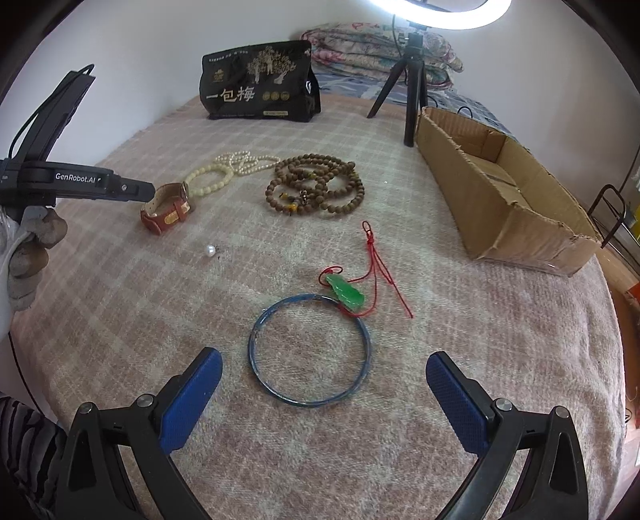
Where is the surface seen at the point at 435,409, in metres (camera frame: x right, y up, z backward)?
(0.064, -0.074, -0.114)

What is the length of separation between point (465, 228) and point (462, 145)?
0.775 feet

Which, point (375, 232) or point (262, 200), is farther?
point (262, 200)

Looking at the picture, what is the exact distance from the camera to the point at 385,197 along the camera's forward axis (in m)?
0.219

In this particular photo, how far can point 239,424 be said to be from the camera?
110mm

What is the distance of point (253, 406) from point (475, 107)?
4.607 feet

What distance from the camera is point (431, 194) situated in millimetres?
228

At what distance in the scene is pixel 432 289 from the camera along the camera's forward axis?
161 mm

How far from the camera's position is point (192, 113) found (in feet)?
1.402

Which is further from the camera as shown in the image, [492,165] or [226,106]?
[226,106]

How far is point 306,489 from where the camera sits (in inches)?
3.55

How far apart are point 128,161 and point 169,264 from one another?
321mm

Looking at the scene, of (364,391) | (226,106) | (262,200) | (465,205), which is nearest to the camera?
(364,391)

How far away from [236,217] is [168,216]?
6.7 centimetres

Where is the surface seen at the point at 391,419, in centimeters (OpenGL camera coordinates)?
(3.7, -7.5, -11.3)

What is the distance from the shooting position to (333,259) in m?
0.174

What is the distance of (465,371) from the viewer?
127mm
